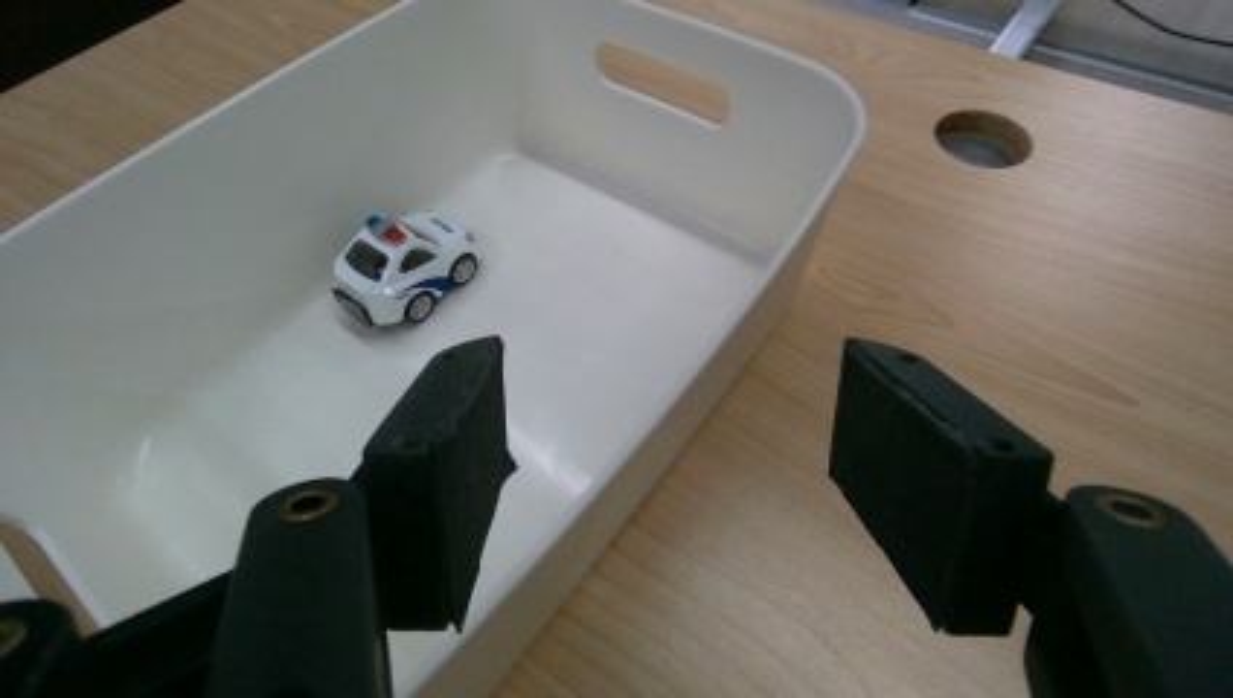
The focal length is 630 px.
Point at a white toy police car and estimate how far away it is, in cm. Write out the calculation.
Position in the image: (408, 260)
Edges: (355, 313), (449, 218)
Apparent size = √((449 - 355)² + (313 - 218)²) = 134 px
Real size ≈ 6.2 cm
Distance = focal length · real size / apparent size = 630 · 6.2 / 134 = 29.1 cm
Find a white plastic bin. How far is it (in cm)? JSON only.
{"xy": [202, 388], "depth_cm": 26.6}
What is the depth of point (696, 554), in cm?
22.3
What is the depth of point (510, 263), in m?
0.303
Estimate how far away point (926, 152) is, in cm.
33.5
